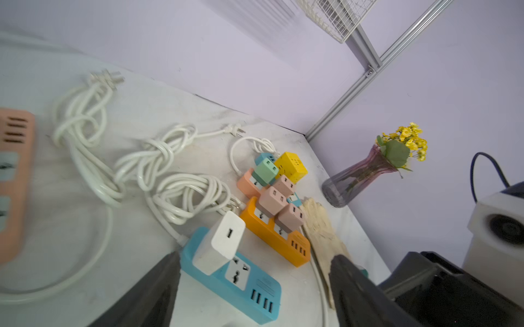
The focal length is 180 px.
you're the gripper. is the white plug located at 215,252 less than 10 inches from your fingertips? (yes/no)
Yes.
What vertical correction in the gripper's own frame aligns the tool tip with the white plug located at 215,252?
3.5 inches down.
